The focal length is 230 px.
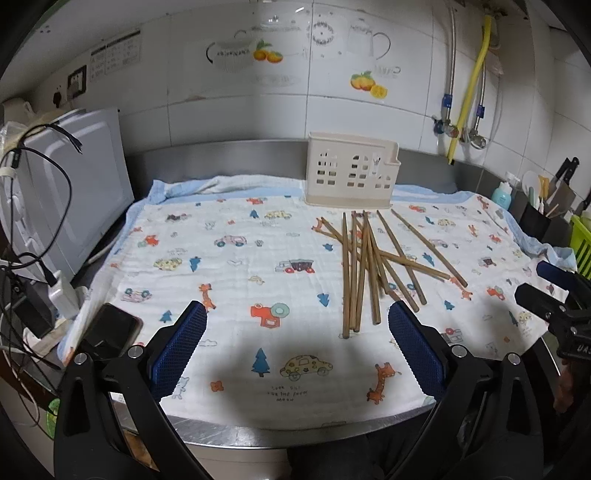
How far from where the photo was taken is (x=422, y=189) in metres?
0.59

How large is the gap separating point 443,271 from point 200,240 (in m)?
0.41

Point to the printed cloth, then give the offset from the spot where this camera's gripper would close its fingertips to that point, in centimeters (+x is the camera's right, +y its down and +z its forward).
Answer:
(236,273), offset (-8.4, 1.2, 17.3)

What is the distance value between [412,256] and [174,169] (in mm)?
546

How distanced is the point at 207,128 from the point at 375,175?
1.295 feet

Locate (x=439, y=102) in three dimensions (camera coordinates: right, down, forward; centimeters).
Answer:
(40.2, -38.7, 46.6)

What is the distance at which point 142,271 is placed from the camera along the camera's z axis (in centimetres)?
28.6

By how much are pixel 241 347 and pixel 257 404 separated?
0.07 meters

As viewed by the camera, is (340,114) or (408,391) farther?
(340,114)

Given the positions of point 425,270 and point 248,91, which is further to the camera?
point 248,91

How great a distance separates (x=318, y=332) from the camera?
238 mm

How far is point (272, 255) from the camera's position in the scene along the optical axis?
339mm

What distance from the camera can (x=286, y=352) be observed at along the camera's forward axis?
0.21 metres

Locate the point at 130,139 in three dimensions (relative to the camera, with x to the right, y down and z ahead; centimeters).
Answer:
(-43.2, -25.6, 42.8)

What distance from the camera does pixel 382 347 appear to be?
221 mm

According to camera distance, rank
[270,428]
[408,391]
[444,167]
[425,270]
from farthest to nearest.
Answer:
[444,167] > [425,270] > [408,391] > [270,428]

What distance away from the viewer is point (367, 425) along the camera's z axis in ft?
0.50

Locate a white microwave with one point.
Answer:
(79,184)

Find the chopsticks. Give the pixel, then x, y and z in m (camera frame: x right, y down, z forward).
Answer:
(369,266), at (0.105, 0.040, 0.323)

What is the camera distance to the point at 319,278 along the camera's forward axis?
12.00 inches
